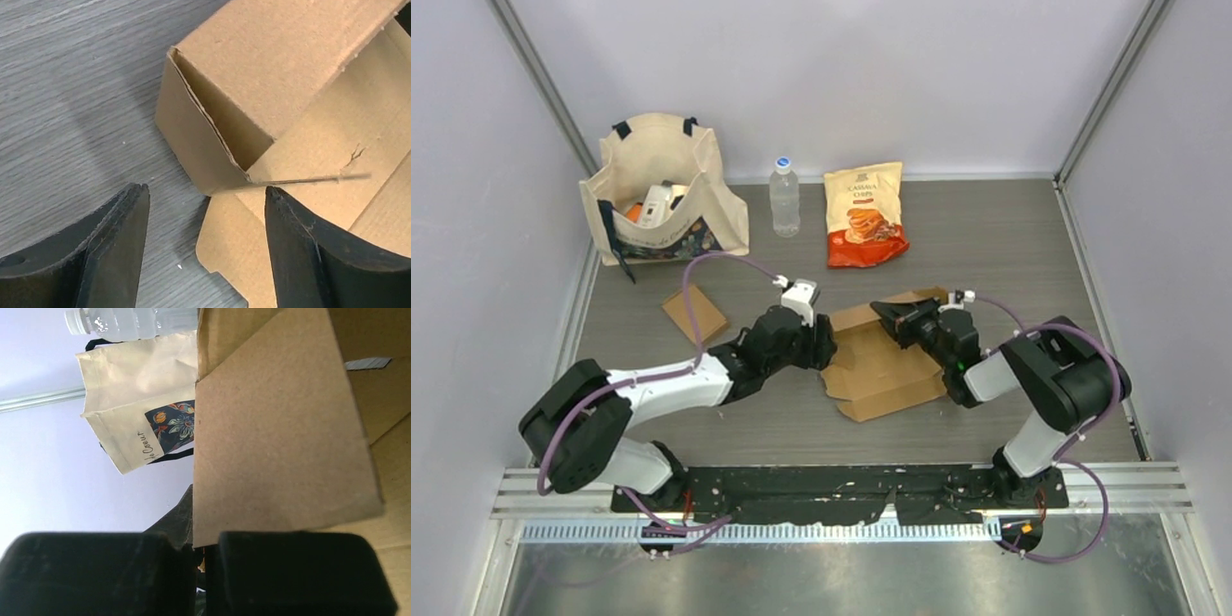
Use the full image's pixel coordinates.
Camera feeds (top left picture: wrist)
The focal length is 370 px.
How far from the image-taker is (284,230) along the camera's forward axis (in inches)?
4.37

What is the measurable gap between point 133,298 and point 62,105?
0.387ft

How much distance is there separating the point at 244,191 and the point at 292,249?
0.392 feet

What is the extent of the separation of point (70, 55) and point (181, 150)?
0.081m

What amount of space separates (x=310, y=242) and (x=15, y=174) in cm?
16.2

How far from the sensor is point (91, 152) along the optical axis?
0.663ft

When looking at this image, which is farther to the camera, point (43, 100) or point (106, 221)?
point (43, 100)

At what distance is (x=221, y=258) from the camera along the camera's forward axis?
0.214 meters

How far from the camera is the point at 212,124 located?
0.142 metres

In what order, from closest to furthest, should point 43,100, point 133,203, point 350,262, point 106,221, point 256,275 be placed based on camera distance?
point 350,262, point 106,221, point 133,203, point 43,100, point 256,275

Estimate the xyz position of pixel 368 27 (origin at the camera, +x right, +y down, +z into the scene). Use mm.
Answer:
(61, -47, 134)

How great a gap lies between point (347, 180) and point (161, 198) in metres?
0.128

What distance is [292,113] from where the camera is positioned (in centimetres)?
12.2

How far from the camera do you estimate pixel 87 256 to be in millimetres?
80

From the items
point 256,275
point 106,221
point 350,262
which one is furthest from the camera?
point 256,275

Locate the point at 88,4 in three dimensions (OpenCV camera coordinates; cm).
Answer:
(-6.7, -8.6, 20.8)

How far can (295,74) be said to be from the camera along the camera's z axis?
0.127 metres

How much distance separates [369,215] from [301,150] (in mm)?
70

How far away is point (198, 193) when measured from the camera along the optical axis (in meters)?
0.218

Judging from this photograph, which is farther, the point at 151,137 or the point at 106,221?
the point at 151,137

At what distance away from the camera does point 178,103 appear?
156 mm

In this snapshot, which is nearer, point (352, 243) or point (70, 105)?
point (352, 243)

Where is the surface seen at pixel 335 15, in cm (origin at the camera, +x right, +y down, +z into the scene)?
(4.9, -5.2, 13.4)
